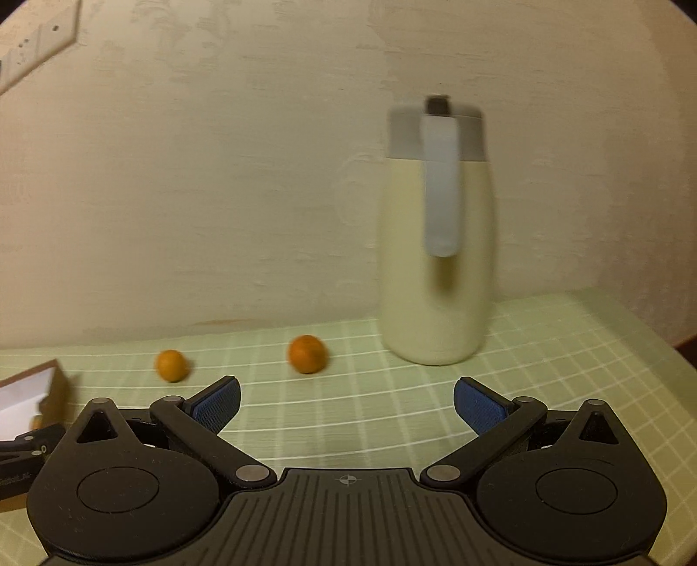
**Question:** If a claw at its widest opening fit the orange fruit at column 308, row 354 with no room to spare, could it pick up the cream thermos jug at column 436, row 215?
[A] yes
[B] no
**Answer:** B

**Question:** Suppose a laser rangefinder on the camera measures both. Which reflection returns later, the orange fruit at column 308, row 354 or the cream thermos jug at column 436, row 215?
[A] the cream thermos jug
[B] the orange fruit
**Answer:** B

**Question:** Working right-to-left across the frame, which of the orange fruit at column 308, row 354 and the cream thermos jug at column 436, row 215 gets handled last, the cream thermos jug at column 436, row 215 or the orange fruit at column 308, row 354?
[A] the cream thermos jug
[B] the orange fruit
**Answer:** B

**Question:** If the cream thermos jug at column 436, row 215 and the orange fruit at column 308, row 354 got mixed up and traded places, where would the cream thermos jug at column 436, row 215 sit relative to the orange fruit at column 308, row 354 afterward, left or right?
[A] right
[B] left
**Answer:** B

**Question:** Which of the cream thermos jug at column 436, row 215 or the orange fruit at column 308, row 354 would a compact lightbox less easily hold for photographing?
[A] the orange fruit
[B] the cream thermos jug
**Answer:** B

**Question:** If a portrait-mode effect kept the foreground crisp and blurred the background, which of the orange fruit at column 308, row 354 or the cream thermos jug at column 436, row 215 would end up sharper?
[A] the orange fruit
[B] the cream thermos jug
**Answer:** B

